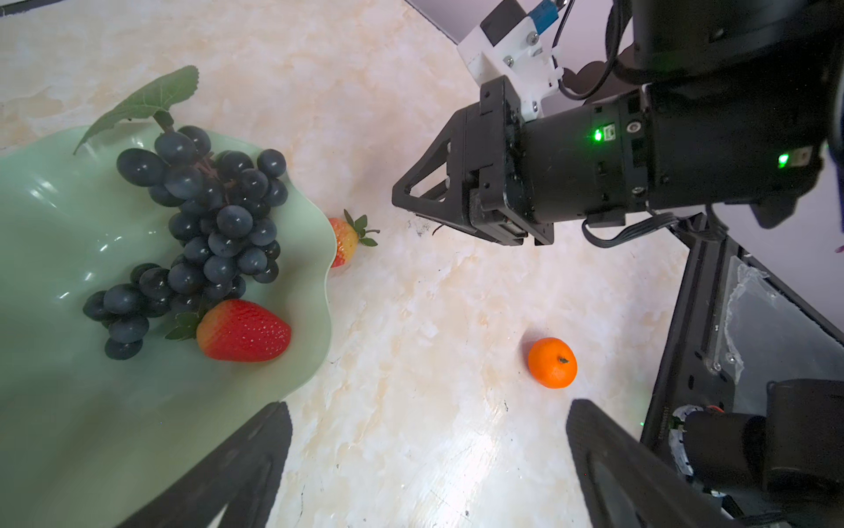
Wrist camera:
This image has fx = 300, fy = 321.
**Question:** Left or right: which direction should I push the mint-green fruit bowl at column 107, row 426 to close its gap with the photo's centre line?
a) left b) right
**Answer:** b

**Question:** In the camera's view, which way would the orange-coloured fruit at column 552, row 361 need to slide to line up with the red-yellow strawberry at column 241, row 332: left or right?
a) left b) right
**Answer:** a

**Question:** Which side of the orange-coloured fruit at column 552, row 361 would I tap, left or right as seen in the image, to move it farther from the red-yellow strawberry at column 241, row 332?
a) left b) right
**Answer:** a

